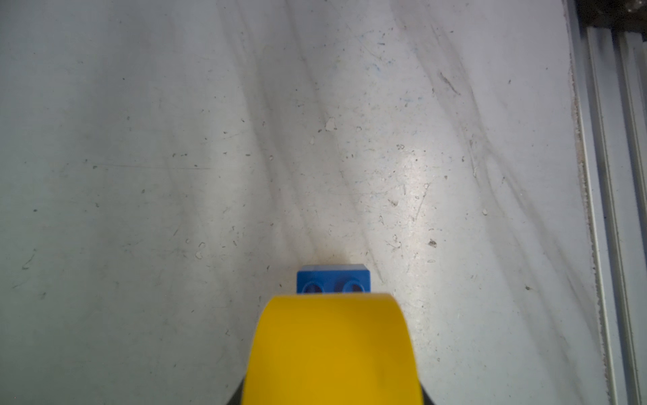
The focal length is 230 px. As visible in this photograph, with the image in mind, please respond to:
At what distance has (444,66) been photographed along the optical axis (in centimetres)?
15.6

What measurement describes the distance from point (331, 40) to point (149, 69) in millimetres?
110

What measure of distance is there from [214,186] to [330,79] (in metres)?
0.093

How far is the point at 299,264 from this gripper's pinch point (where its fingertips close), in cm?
4.3

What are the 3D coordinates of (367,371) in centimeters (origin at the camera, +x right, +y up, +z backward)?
(0.8, -3.8, -5.6)

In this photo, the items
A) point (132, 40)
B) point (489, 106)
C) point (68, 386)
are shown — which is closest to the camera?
point (68, 386)

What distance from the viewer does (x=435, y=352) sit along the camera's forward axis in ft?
0.432

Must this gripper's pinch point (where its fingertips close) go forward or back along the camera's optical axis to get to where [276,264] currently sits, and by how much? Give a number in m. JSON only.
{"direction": "forward", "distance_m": 0.031}

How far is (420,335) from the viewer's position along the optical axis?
13.2 cm

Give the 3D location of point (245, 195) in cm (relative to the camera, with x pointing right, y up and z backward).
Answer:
(-5.1, 0.4, -12.9)

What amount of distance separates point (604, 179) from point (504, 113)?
0.088 meters

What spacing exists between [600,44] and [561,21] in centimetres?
3.6

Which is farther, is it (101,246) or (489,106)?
(489,106)

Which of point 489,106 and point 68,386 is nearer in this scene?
point 68,386

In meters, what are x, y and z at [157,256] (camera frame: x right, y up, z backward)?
(-0.094, -0.026, -0.120)

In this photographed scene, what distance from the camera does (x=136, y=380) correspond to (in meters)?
0.112

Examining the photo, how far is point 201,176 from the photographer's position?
5.02 inches

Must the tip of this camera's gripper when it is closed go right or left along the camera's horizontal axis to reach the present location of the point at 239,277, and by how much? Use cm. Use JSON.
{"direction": "left", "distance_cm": 5.2}

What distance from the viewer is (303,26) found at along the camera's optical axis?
5.77 inches

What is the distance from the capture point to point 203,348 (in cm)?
11.7

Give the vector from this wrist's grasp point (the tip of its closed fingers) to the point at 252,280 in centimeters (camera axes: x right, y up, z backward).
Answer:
(-4.5, 1.1, -2.9)

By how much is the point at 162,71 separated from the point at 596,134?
29.6 centimetres

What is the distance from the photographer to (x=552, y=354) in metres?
0.141

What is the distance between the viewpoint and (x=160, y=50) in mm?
133

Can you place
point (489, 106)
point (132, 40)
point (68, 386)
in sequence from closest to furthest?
point (68, 386) < point (132, 40) < point (489, 106)

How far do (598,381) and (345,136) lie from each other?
21.6cm

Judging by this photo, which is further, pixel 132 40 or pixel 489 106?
pixel 489 106
